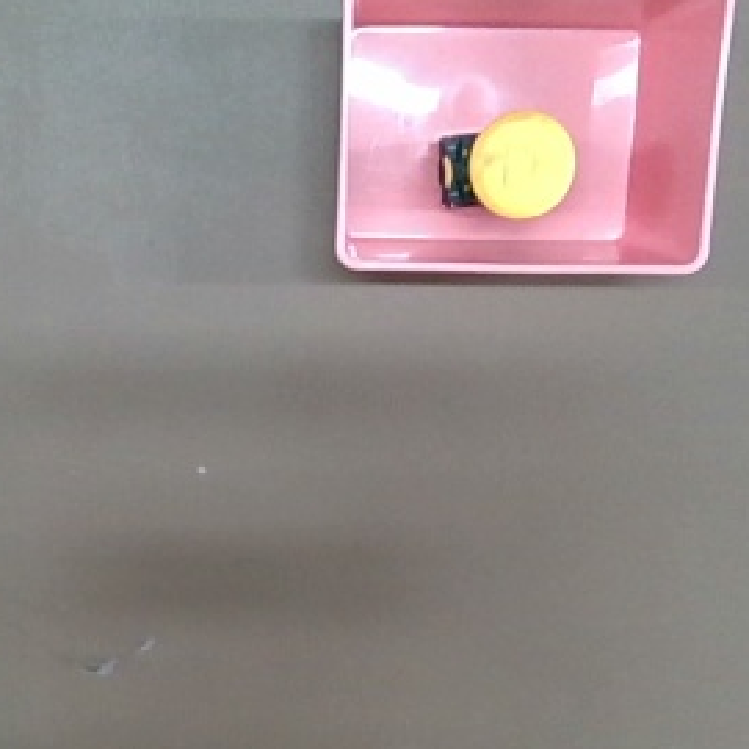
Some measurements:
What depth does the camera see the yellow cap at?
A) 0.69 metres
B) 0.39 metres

B

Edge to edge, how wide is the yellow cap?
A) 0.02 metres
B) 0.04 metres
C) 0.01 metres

B

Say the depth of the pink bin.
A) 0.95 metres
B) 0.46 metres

B

